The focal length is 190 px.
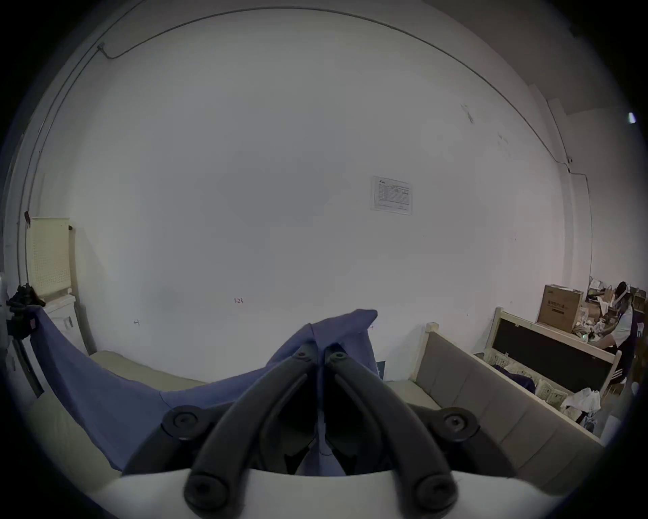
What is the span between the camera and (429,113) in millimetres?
837

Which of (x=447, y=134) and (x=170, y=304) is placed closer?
(x=170, y=304)

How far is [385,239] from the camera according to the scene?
854 millimetres

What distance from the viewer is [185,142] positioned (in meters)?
0.65

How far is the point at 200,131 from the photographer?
2.149ft

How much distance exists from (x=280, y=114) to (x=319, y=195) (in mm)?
450

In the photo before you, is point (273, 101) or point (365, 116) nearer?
point (273, 101)

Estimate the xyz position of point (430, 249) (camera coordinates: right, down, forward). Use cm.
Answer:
(55.6, -5.4, 90.3)

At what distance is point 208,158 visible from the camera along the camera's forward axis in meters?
0.68

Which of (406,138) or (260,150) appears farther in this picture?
(406,138)

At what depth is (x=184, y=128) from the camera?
633 millimetres

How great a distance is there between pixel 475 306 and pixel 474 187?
797 millimetres

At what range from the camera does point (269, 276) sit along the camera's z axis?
779 millimetres

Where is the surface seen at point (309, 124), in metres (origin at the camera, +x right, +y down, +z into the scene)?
(-0.065, -0.625, 0.743)

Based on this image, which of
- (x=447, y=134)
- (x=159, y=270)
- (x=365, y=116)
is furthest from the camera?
(x=447, y=134)

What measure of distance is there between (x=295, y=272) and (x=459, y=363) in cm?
81.8

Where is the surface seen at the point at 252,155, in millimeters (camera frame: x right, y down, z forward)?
(-310, -451, 718)

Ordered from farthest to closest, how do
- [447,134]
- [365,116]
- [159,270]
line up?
[447,134] → [365,116] → [159,270]

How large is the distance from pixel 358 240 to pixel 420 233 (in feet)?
1.12

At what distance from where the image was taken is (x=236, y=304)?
0.76m

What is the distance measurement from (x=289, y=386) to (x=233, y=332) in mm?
850

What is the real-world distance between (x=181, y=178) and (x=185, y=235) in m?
0.27

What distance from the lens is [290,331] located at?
81.1 centimetres
